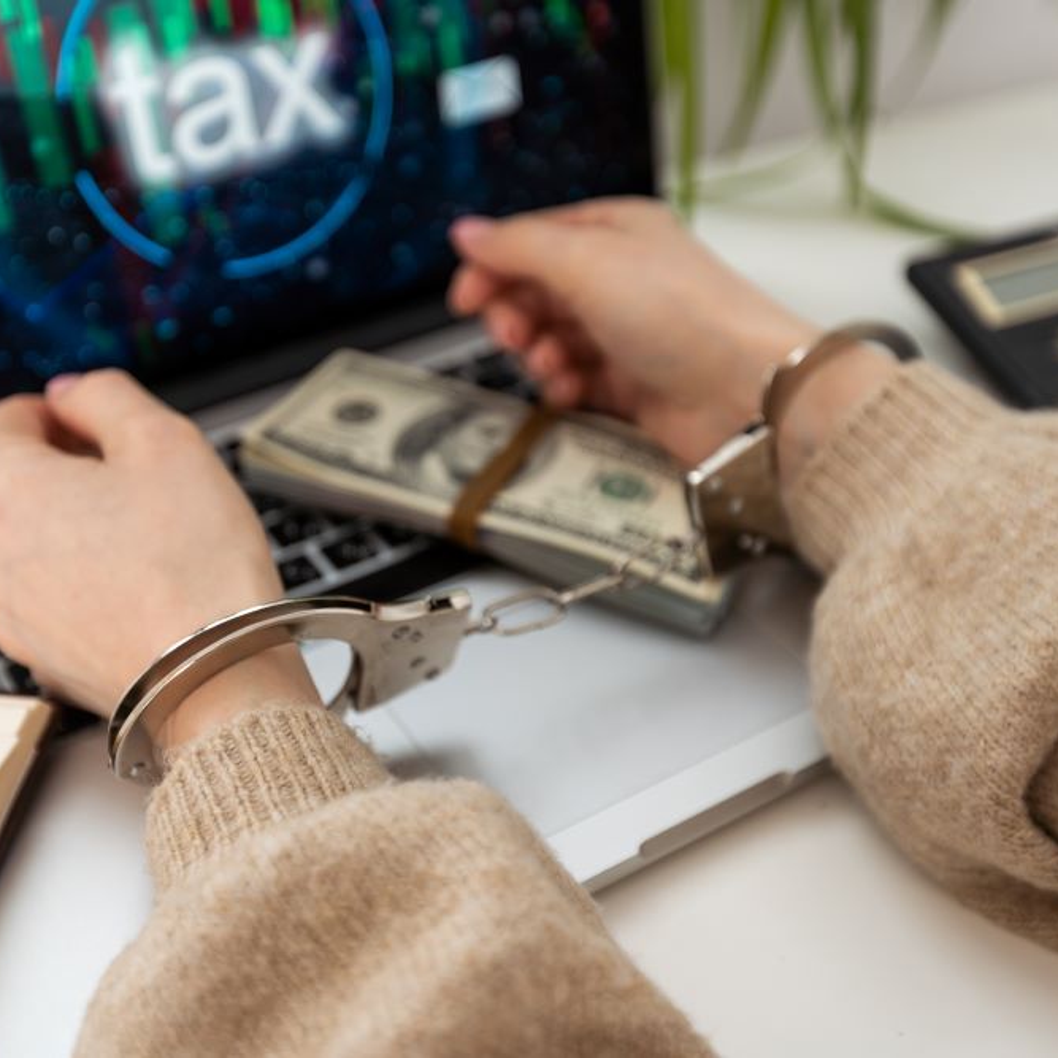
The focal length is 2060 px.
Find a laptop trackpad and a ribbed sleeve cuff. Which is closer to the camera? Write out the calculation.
Laptop trackpad: at (597, 698), depth ≈ 56.0 cm
Ribbed sleeve cuff: at (251, 782), depth ≈ 47.3 cm
Depths: 47.3 < 56.0
Answer: ribbed sleeve cuff
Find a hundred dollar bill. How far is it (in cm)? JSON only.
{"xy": [449, 443], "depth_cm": 63.3}
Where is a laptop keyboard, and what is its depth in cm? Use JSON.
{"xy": [325, 533], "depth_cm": 61.6}
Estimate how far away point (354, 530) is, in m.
0.616
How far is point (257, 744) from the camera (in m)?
0.481
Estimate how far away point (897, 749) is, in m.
0.496
